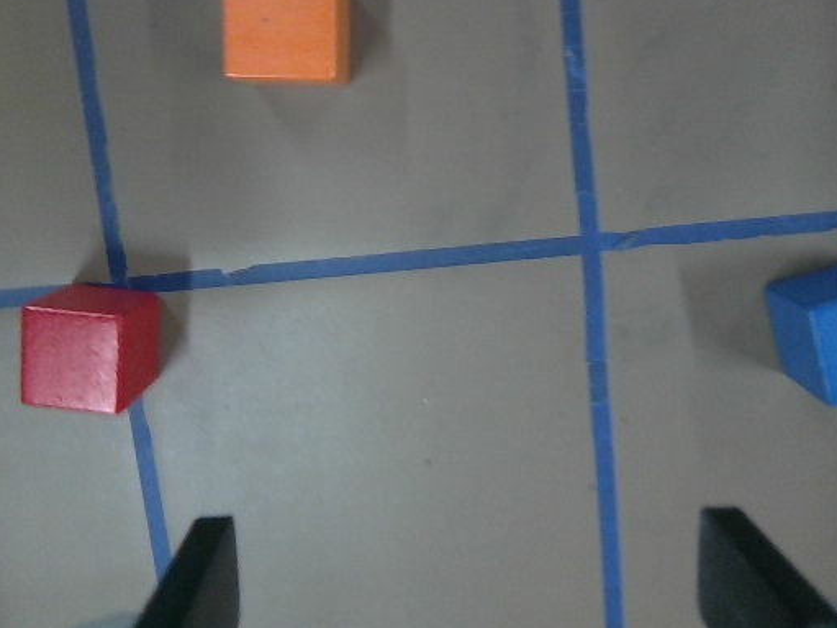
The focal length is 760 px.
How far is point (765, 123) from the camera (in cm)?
37.6
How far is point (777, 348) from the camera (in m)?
0.39
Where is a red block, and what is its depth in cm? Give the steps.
Location: (87, 336)
Edges: (22, 349), (158, 349)
Apparent size = 158 − 22 = 136 px
True size ≈ 6.4 cm
Depth = focal length × true size / apparent size = 760 × 6.4 / 136 = 35.8 cm
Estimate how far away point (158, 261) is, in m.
0.40
